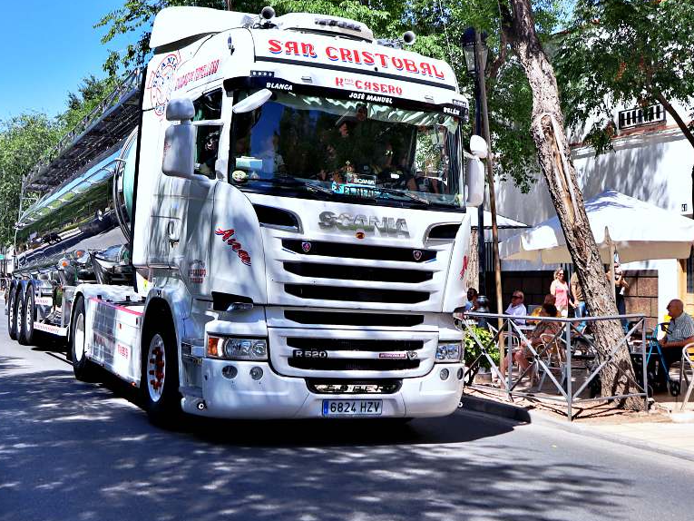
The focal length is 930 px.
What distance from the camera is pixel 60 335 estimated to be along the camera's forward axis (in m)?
14.1

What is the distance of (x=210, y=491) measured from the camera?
619 centimetres

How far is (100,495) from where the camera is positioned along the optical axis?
603 cm

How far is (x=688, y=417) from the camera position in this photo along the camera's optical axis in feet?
33.7

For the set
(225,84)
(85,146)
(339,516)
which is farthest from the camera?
(85,146)

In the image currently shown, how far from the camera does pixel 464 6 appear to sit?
58.9ft

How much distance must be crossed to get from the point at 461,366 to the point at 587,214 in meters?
4.39

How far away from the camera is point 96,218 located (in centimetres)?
1207

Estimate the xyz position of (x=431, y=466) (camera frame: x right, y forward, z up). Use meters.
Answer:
(0.66, 7.29, -1.62)

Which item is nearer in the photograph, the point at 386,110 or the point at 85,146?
the point at 386,110

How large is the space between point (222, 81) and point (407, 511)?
3975mm

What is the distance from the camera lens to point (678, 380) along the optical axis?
13.6m

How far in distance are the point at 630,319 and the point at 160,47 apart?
5972mm

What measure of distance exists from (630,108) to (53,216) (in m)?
13.6

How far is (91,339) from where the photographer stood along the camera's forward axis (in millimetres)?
11626

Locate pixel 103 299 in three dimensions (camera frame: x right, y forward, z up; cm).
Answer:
(-297, 1119, -47)

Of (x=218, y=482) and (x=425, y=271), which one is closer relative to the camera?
(x=218, y=482)

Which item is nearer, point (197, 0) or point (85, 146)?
point (85, 146)

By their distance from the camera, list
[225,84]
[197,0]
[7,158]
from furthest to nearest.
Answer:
1. [7,158]
2. [197,0]
3. [225,84]

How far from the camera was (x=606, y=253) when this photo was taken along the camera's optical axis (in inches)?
646

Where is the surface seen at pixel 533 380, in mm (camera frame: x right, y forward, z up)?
(2283, 11464, -1472)

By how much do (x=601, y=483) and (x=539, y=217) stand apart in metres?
18.6

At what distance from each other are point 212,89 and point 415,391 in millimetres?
3164
